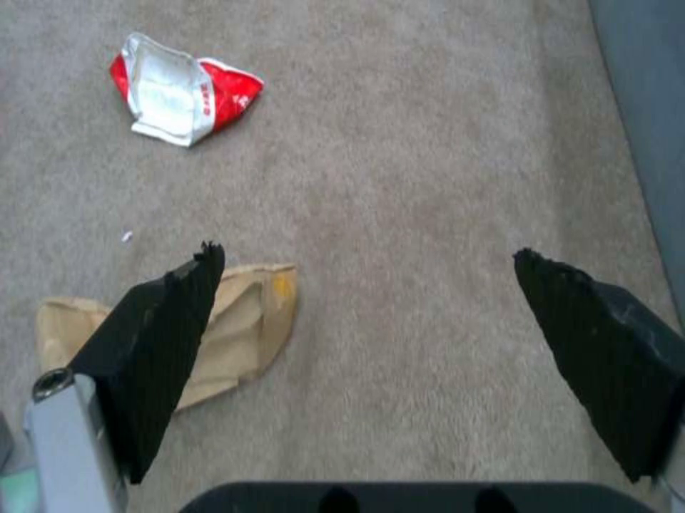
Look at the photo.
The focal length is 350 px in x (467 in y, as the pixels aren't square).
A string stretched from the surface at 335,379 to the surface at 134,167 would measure 0.27 metres.
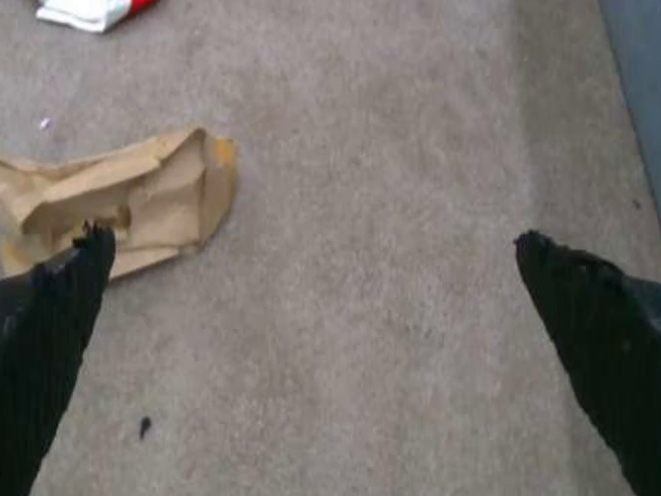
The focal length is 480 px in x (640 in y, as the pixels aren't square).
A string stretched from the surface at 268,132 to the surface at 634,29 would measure 0.42 metres.
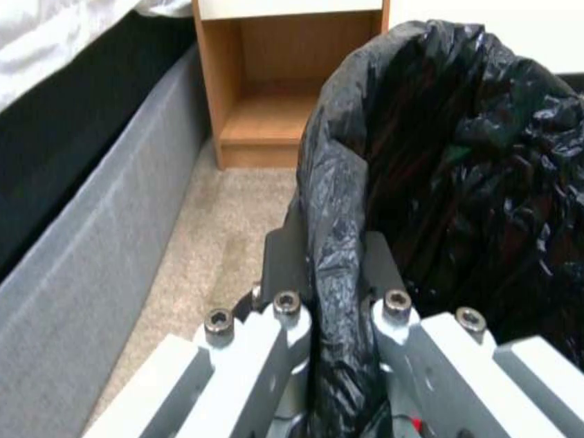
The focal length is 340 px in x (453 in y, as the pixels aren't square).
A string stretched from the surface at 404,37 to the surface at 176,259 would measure 0.60 metres.
